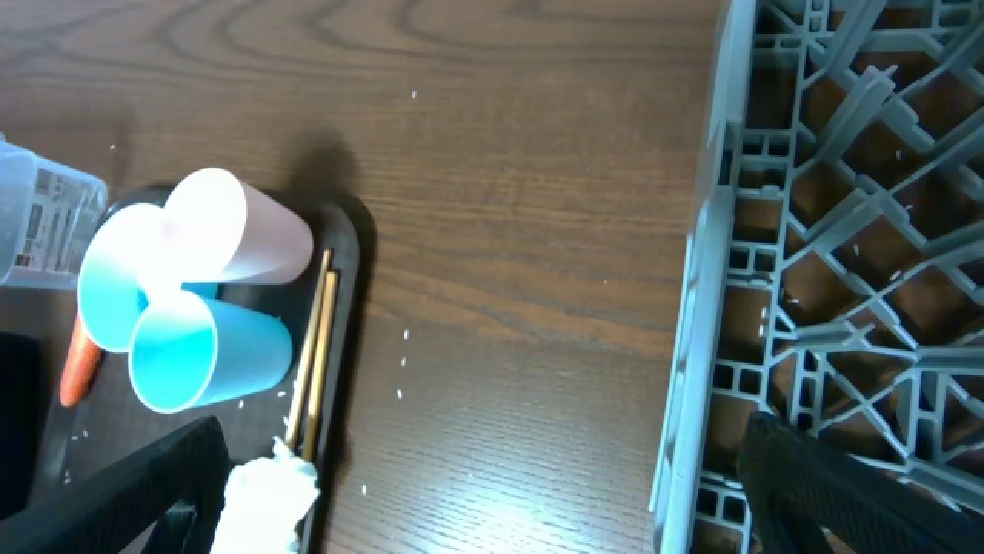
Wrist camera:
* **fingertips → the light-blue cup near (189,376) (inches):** 12.8
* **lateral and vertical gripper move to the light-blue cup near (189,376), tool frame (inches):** 8.2 to the left; 5.3 down
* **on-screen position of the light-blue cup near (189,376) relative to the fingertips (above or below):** above
